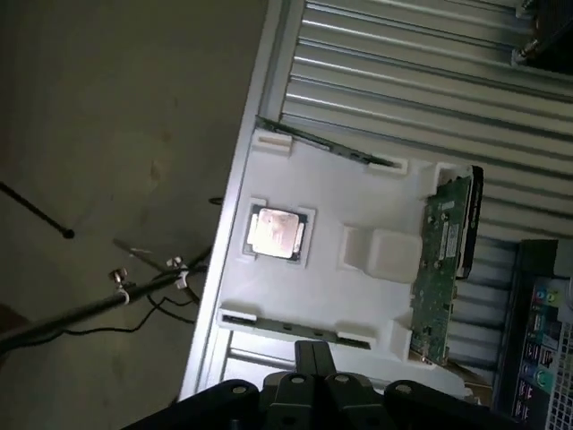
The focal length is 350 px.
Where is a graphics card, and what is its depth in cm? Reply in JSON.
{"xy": [440, 270], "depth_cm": 28.4}
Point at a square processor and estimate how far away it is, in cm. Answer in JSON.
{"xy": [276, 231], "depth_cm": 32.8}
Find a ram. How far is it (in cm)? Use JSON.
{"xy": [291, 329], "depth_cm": 32.5}
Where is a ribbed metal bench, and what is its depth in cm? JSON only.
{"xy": [403, 54], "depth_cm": 36.2}
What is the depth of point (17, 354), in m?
1.22
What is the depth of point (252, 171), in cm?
34.6
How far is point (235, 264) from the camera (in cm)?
34.2
